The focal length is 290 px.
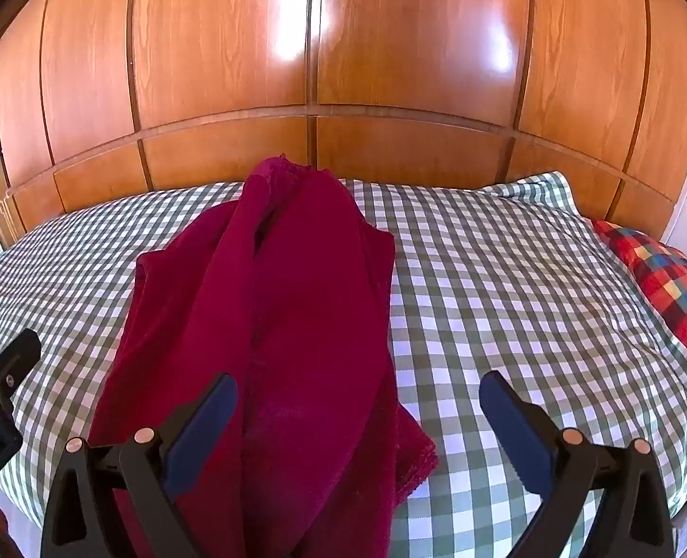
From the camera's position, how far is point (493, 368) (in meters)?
0.224

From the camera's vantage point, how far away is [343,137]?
0.515 meters

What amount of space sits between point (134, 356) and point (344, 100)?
511mm

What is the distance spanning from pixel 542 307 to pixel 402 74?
1.481 ft

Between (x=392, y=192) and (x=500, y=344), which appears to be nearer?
(x=500, y=344)

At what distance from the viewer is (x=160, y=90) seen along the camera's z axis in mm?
430

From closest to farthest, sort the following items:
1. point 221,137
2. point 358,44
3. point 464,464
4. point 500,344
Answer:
point 464,464
point 500,344
point 358,44
point 221,137

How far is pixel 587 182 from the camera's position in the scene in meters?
0.519

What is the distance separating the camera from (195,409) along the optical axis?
2.99 inches

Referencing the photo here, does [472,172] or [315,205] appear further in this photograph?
[472,172]

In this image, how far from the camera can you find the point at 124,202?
48.0cm

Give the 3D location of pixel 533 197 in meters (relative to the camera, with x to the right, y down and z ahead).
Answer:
(0.423, -0.190, 0.537)

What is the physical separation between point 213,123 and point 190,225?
1.088ft

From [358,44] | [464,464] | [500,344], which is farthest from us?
[358,44]

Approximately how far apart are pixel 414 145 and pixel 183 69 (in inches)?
19.68

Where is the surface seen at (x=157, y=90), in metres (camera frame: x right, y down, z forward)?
(-0.397, -0.404, 0.428)

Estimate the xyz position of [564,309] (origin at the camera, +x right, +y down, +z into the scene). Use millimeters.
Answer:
(272, 33, 283)

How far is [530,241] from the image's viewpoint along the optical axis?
1.320ft

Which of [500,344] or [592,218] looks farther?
[592,218]

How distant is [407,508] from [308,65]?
24.29 inches

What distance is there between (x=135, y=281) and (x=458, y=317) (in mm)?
360

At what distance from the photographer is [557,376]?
21.3 centimetres

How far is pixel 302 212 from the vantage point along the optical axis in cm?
29.3
